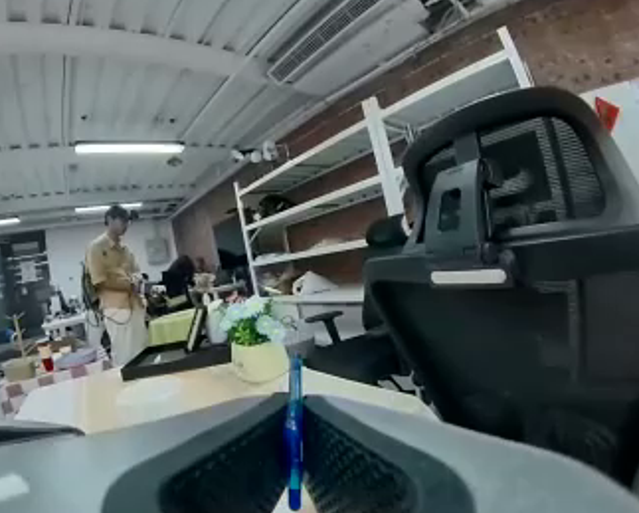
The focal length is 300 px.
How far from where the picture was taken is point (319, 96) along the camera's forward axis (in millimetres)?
2899

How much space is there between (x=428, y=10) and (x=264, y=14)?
1241 millimetres

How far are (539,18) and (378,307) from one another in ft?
8.215

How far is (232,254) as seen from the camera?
4.128 m

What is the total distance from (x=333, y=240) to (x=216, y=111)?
6.807 feet

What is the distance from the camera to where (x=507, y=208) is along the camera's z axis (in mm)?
1521

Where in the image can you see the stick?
[293,444]

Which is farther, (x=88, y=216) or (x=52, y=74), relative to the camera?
(x=88, y=216)

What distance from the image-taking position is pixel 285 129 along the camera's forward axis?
3.458 m

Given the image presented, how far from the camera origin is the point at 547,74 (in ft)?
5.281

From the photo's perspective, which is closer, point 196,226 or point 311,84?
point 311,84

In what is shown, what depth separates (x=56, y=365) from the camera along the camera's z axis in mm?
1226

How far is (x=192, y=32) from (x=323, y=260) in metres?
2.421

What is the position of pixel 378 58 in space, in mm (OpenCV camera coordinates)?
(535, -1711, 2291)

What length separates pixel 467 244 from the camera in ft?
0.926

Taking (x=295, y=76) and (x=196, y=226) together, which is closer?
(x=295, y=76)

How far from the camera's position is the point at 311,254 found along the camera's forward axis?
2621 mm

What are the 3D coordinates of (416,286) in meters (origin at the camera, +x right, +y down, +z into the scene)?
(0.153, 0.047, 0.462)
